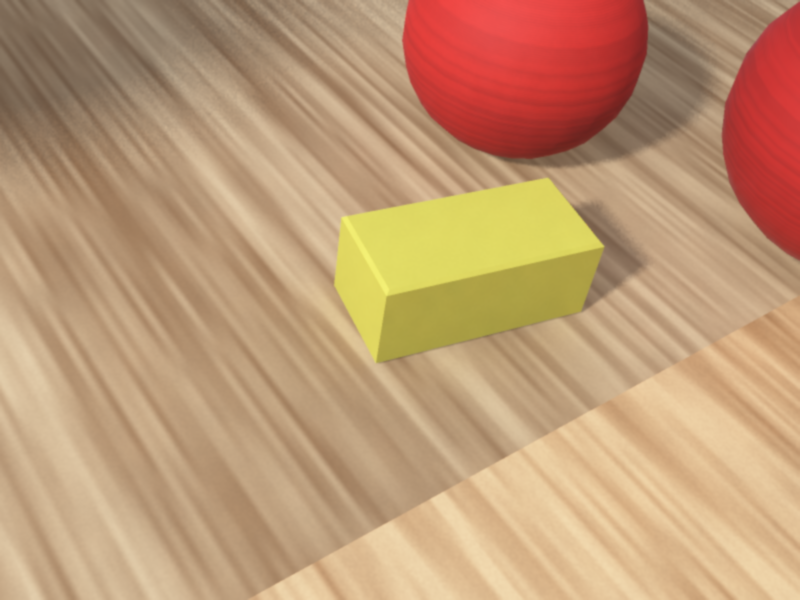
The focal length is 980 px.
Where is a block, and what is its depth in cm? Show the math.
Location: (463, 267)
Edges: (340, 294), (591, 232)
Apparent span = sqrt((591 - 340)^2 + (294 - 232)^2) = 259 px
Actual span ≈ 6.0 cm
Distance = focal length * actual span / apparent span = 980 * 6.0 / 259 = 22.7 cm
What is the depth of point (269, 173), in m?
0.265
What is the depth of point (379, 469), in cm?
20.2
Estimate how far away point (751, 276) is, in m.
0.259
